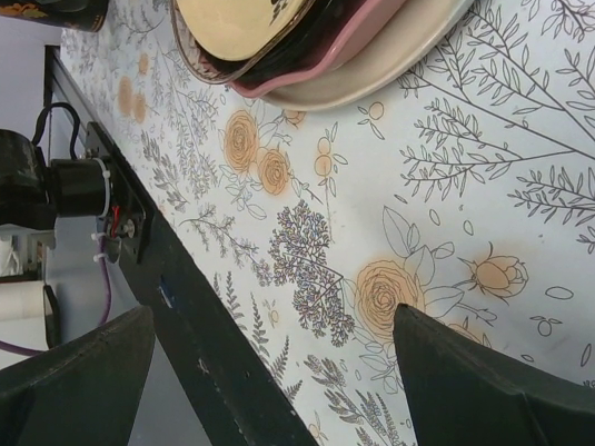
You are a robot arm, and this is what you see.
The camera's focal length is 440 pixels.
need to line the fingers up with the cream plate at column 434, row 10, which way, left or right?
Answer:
Right.
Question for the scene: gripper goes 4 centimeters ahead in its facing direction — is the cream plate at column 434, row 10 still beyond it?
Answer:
Yes.
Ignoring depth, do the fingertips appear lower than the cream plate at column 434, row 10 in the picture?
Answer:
Yes.
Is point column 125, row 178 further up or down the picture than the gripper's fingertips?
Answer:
Up.
